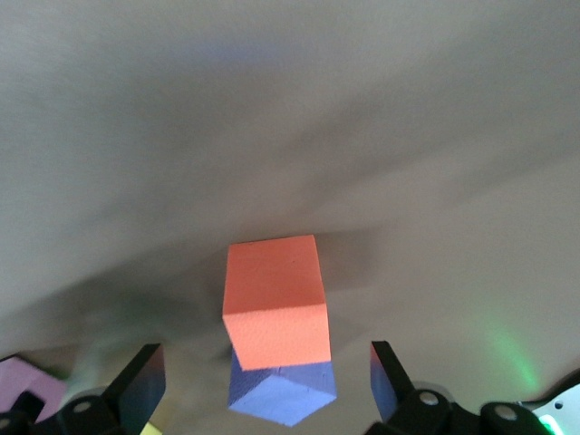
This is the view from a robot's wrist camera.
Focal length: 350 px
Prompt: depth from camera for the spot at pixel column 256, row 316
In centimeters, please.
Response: Maybe 20 cm.

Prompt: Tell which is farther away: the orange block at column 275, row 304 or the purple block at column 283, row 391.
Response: The purple block is more distant.

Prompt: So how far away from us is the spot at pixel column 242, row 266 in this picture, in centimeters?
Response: 23 cm or so.

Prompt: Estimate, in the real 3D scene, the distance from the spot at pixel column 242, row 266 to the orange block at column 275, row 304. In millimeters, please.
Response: The distance is about 41 mm.

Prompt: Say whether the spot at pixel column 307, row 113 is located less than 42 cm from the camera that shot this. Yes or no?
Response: Yes

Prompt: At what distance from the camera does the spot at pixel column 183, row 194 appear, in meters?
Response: 0.22 m from the camera.

